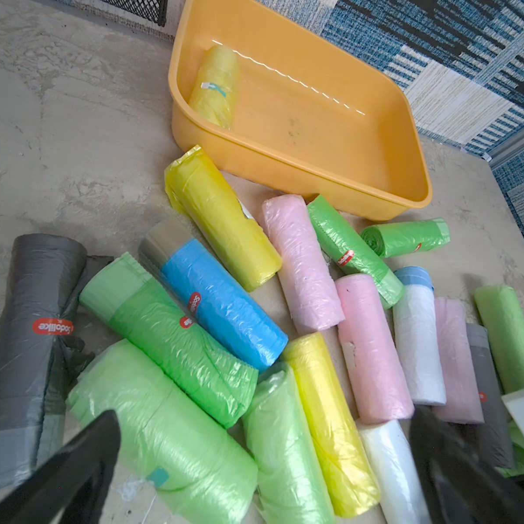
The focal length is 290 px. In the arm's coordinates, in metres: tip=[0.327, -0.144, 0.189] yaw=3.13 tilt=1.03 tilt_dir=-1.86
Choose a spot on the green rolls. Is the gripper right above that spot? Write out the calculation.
Green rolls: pixel (169, 422)
Going straight down, the gripper lands at: (187, 422)
Gap right in the image ~ -0.012 m
Gap up in the image ~ 0.001 m
Image right, in the arm's axes = (cos(yaw), sin(yaw)) = (cos(3.13), sin(3.13)) = (-1.000, 0.012)
Image up, in the arm's axes = (-sin(yaw), cos(yaw)) = (-0.012, -1.000)
Move = gap right * image right + gap up * image up = -0.012 * (-1.000, 0.012) + 0.001 * (-0.012, -1.000) = (0.012, -0.001) m
New position = tip + move = (0.327, -0.144) + (0.012, -0.001) = (0.339, -0.145) m
Length of the move = sqrt(0.012**2 + (-0.001)**2) = 0.012 m
Lined up (within 0.02 m)? 0.012 < 0.02, so yes
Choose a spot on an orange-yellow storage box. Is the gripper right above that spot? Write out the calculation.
Orange-yellow storage box: pixel (314, 118)
Going straight down, the gripper lands at: (187, 422)
Gap right in the image ~ 0.149 m
Gap up in the image ~ 0.388 m
Image right, in the arm's axes = (cos(yaw), sin(yaw)) = (cos(3.13), sin(3.13)) = (-1.000, 0.012)
Image up, in the arm's axes = (-sin(yaw), cos(yaw)) = (-0.012, -1.000)
Move = gap right * image right + gap up * image up = 0.149 * (-1.000, 0.012) + 0.388 * (-0.012, -1.000) = (-0.154, -0.386) m
New position = tip + move = (0.327, -0.144) + (-0.154, -0.386) = (0.173, -0.530) m
Length of the move = sqrt((-0.154)**2 + (-0.386)**2) = 0.416 m
Lined up (within 0.02 m)? 0.416 >= 0.02, so no
